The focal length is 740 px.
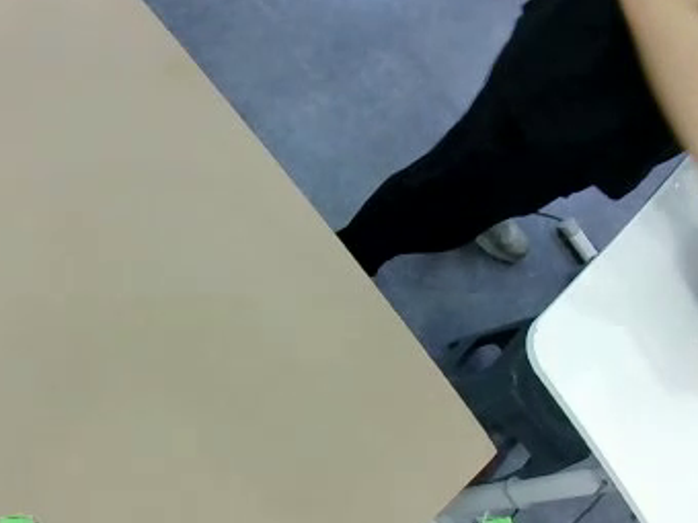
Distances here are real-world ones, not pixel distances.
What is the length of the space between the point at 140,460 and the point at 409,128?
1635mm

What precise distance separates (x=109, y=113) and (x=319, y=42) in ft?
4.736

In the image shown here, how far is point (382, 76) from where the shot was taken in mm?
2206

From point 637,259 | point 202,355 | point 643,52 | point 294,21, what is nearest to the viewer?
point 202,355

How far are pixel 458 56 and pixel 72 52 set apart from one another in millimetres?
1743

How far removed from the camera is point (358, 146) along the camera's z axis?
2.069 m

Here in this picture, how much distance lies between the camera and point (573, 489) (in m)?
1.178

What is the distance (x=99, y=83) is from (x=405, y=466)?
56.5 cm

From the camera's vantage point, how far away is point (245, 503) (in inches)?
28.30

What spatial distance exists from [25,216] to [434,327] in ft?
4.446

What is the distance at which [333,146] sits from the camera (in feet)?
6.684

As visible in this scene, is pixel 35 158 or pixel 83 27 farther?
pixel 83 27

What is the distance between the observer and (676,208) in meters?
1.168

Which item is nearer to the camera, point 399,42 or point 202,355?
point 202,355

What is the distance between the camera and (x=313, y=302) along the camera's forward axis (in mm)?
832

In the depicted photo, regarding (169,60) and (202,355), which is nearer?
(202,355)

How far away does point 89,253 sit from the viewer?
0.750m

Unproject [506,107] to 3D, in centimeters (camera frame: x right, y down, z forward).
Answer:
(23.7, -23.0, 108.3)

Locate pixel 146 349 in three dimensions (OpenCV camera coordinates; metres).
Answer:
(-0.206, 0.089, 0.737)

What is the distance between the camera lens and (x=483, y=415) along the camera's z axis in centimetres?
157.7

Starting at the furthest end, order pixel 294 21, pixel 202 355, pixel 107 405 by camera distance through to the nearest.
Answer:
1. pixel 294 21
2. pixel 202 355
3. pixel 107 405

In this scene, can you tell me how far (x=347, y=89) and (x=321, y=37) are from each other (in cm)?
19.0

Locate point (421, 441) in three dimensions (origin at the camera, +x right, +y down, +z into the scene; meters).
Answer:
(0.085, 0.201, 0.823)
